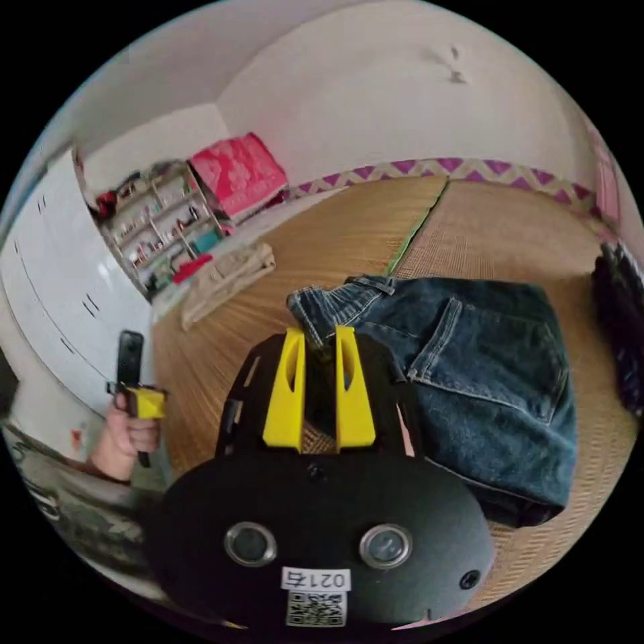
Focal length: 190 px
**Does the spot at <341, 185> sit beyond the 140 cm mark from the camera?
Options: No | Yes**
Yes

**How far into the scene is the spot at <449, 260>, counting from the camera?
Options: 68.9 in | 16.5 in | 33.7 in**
16.5 in

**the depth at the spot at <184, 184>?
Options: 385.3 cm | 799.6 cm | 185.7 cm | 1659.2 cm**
185.7 cm

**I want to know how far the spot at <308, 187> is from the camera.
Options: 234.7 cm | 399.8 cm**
234.7 cm

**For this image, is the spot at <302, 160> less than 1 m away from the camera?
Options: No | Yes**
No

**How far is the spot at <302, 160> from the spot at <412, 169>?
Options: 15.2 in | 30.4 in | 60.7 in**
60.7 in

